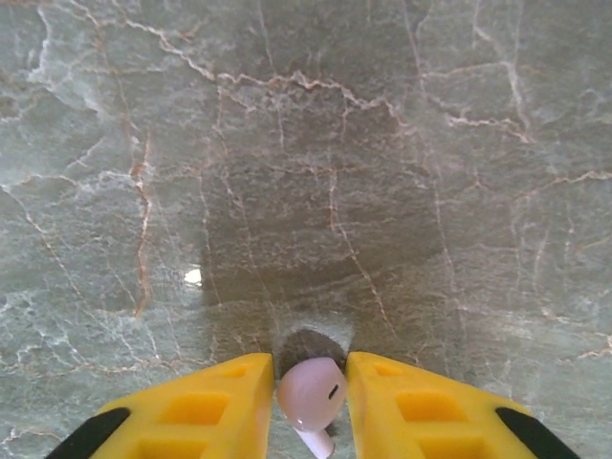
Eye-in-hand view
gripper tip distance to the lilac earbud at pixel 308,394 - 1.0 cm.
